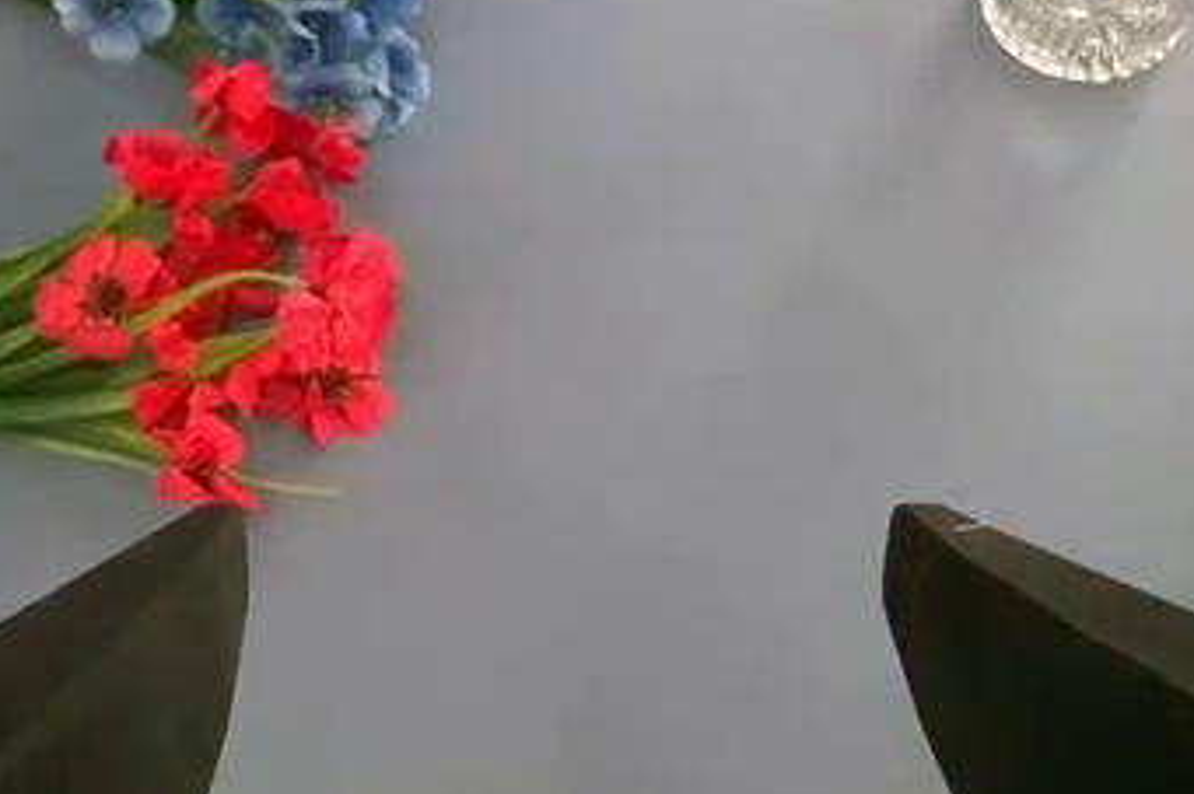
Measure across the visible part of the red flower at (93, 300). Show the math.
Physical span ≈ 3.3 cm
Endpoints: (67, 345), (130, 240)
Span in pixels = √((130 - 67)² + (345 - 240)²) = 122 px
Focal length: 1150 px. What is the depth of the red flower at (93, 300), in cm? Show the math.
Depth = focal length × physical span / span in pixels = 1150 × 3.3 / 122 = 31.1 cm
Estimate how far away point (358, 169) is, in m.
0.37
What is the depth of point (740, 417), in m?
0.32
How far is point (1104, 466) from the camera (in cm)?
30.7
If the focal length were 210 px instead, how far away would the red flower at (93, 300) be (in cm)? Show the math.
Depth = focal length × physical span / span in pixels = 210 × 3.3 / 122 = 5.7 cm
